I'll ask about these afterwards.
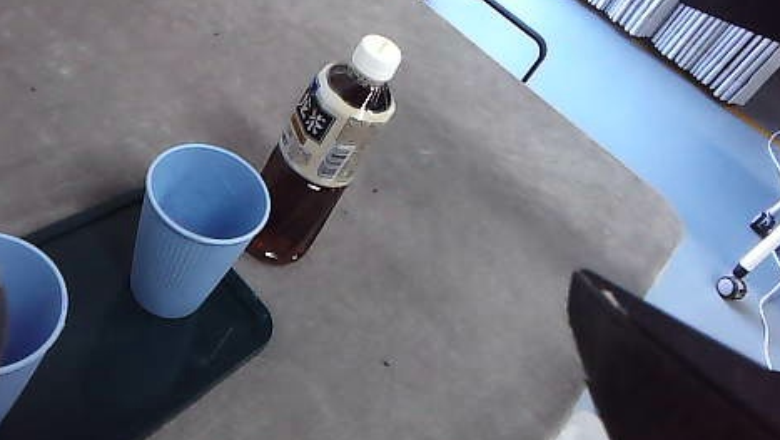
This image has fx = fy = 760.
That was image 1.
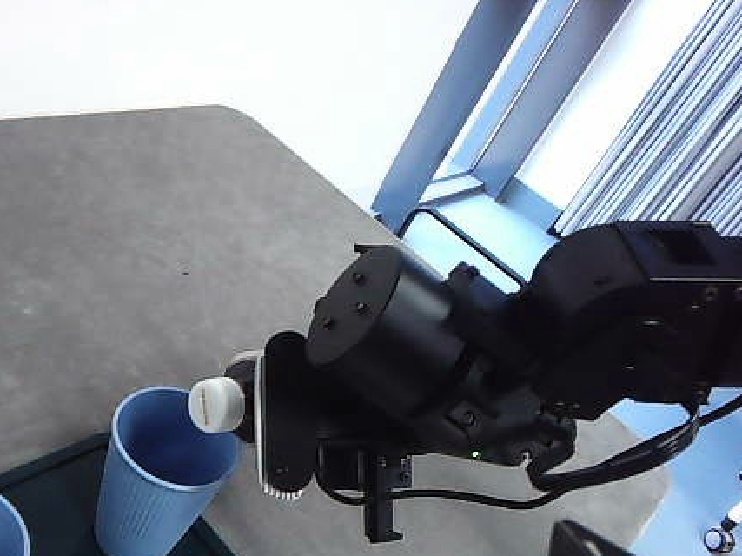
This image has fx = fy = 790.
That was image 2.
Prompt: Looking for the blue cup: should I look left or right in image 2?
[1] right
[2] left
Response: [2]

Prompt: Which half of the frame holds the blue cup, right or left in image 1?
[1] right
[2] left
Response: [2]

